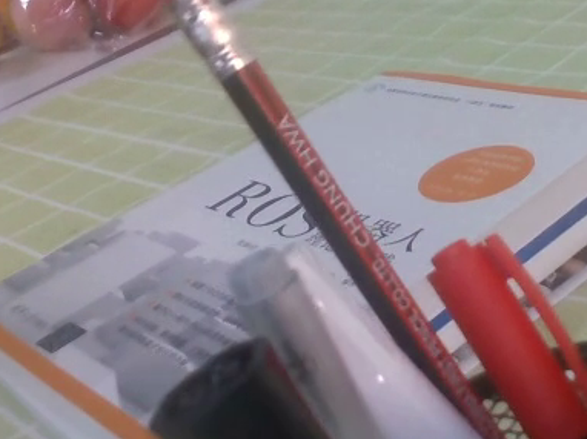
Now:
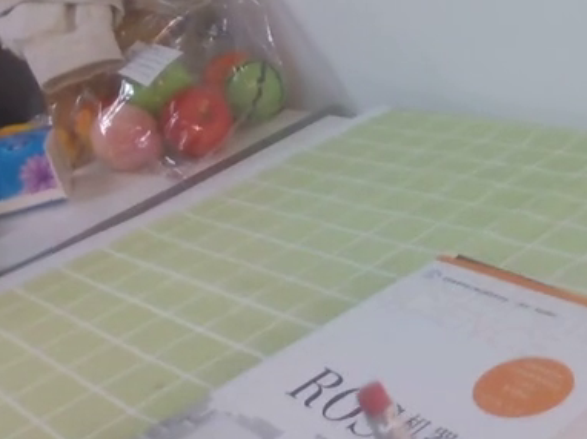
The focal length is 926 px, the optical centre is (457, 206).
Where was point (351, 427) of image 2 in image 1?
[278, 230]
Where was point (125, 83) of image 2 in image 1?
out of view
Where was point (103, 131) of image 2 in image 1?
[24, 5]
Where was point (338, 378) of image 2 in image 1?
[266, 188]
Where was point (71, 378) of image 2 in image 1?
out of view
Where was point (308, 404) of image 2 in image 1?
[230, 215]
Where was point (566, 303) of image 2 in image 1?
[524, 95]
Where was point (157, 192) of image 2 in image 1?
[85, 65]
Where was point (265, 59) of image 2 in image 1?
out of view
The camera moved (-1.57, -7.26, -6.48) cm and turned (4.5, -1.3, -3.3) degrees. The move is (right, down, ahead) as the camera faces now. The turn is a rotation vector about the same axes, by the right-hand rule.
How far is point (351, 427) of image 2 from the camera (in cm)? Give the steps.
Match in image 1: (278, 230)
Lens distortion: small
With the camera's turn undone = (278, 230) rotated by (-4.5, 1.3, 3.3) degrees = (296, 293)
Disparity in y = 293 - 427 = -134 px
Pixels from centre = 293 - 206 = 87 px
Depth = (focal length * move down - pixels from centre * move ahead) / disparity = (926 * (-7.26) - 87 * (-6.48)) / (-134) = (-6722.76 - (-563.76)) / (-134) = -6159 / (-134) = 46.0 cm
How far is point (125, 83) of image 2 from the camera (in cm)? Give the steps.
Match in image 1: out of view, so can't triangulate
Depth: about 111.3 cm
